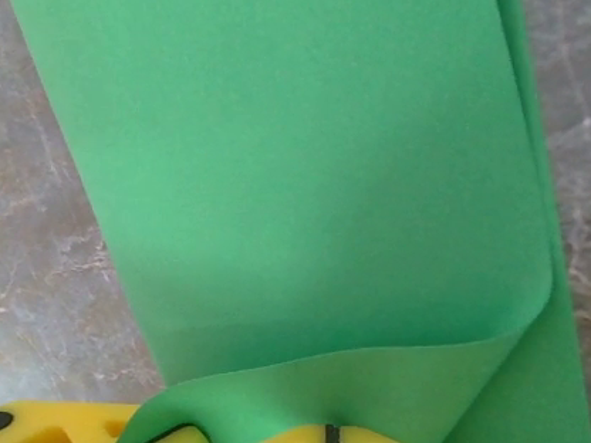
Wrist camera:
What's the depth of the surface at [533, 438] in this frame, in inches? 2.7 in
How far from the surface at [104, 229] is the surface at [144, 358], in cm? 3.3 cm
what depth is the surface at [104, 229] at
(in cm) 12.6 cm
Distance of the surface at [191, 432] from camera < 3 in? no
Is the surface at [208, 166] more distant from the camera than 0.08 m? yes
